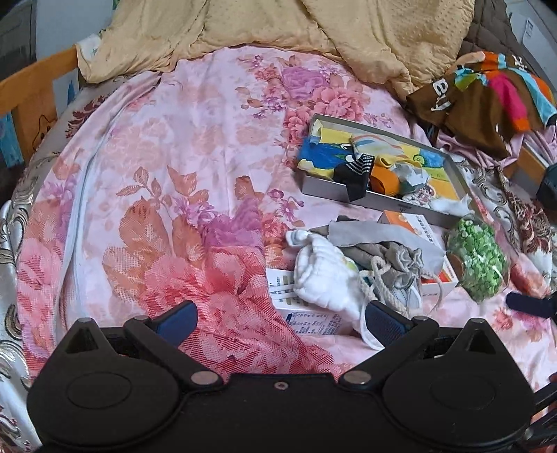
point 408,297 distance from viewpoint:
0.204 m
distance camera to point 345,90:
0.579 m
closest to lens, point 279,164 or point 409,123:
Point 279,164
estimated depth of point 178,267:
0.213 m
